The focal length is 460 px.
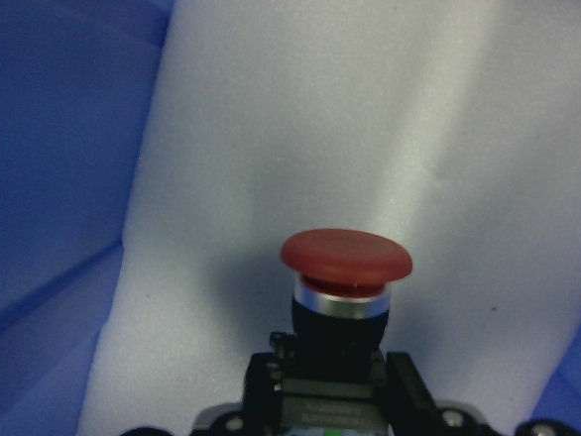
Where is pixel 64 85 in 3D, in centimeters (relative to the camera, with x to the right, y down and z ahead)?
(-5.4, -3.2, 11.1)

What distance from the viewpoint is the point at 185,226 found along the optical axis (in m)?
0.172

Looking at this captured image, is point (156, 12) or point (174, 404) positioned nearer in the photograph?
point (156, 12)

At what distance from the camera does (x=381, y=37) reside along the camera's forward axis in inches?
6.11

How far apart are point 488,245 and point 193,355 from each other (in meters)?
0.120

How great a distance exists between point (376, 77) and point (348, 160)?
0.030m

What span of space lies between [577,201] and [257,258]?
0.117 metres

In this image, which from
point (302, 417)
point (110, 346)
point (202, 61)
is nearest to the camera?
point (302, 417)

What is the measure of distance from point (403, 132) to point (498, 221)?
0.156ft

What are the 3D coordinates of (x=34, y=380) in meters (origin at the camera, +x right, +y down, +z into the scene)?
(-0.077, 0.049, 0.140)

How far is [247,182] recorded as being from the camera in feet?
0.552

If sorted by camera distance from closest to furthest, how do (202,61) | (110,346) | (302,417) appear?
(302,417), (202,61), (110,346)

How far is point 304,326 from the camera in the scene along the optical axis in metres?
0.142

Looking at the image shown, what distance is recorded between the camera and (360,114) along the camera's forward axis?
16.1 centimetres

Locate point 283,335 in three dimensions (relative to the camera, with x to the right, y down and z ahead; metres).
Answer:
(-0.002, 0.039, 0.154)

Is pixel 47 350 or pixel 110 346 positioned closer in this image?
pixel 47 350

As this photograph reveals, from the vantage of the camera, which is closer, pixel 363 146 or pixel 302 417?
pixel 302 417

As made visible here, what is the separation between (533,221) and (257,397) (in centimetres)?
11.4

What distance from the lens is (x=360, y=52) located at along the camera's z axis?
157mm

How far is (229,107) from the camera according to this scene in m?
0.163

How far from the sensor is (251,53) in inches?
6.23

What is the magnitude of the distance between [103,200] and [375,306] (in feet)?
0.304

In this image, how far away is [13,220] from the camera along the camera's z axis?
0.350 feet
